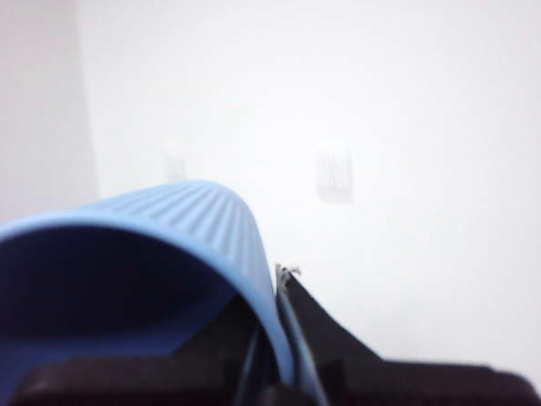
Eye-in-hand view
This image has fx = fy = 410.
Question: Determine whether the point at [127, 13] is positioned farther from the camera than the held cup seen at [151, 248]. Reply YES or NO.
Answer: YES.

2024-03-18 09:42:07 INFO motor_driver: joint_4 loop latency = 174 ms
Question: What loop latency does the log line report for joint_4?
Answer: The log line reports a loop latency of 174 ms for joint_4.

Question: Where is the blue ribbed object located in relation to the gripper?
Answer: The blue ribbed object is held in the jaws of the gripper.

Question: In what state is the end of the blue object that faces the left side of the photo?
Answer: Open and hollow

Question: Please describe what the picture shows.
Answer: The picture shows a dark gripper holding a light blue, ribbed, cup-like object in front of a bright white wall bearing small pale rectangular fixtures.

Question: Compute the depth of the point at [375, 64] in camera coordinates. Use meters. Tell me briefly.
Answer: 0.799 m or so.

